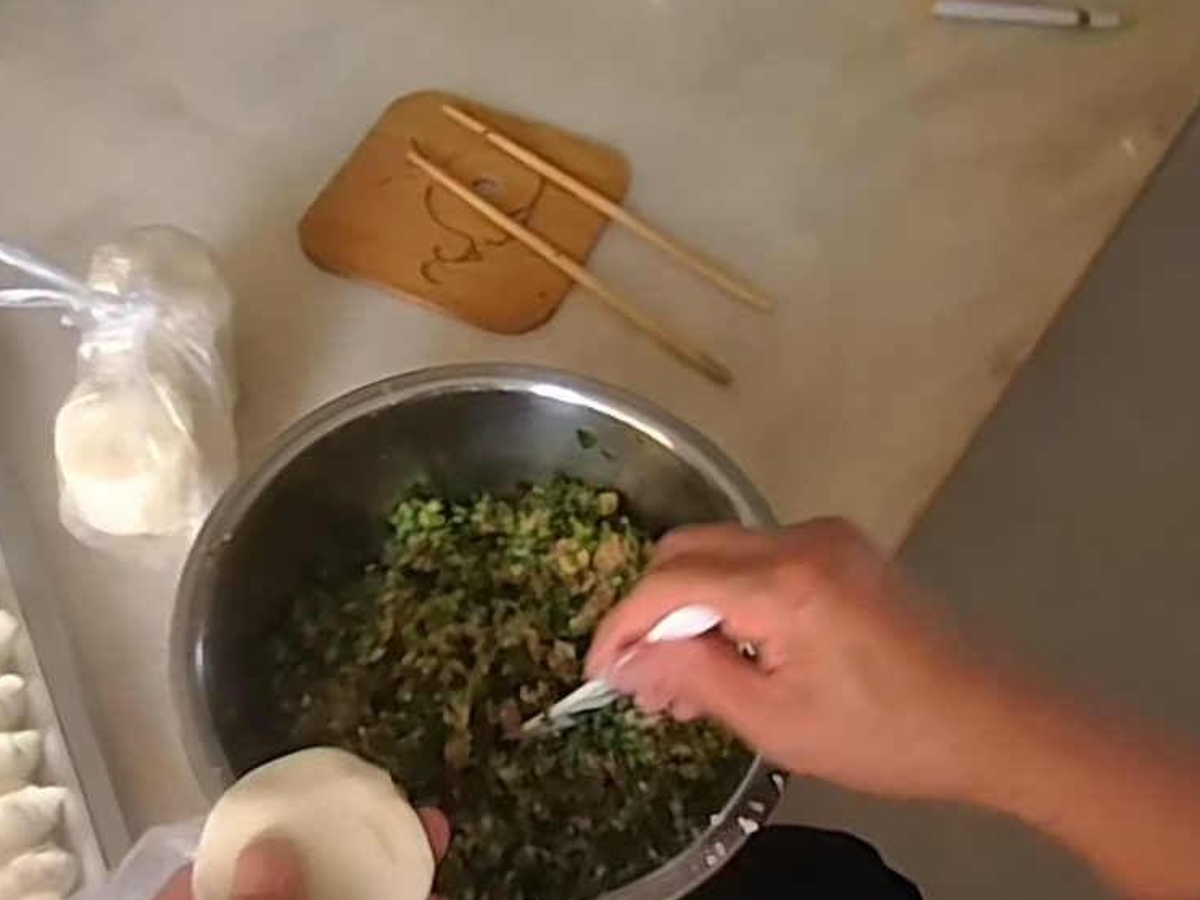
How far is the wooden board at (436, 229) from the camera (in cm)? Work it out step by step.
Opposite edges: (339, 166), (590, 259)
Real size ≈ 15.9 cm
Size in the image = √((590 - 339)² + (259 - 166)²) = 268 px
Focal length ≈ 1050 px
Distance = focal length × real size / size in the image = 1050 × 15.9 / 268 = 62.3 cm
